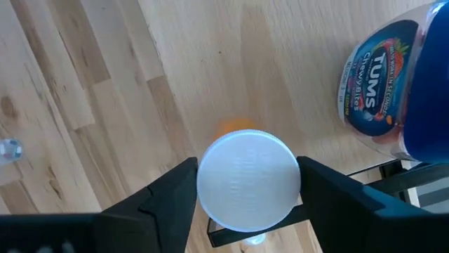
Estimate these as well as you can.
Not the length, the width: how wide is the white cap at (248, 183), in mm?
Roughly 43mm.
How far do you reckon the blue-lidded bottle at (393, 91) is from the white cap at (248, 183), in mm?
Roughly 80mm.
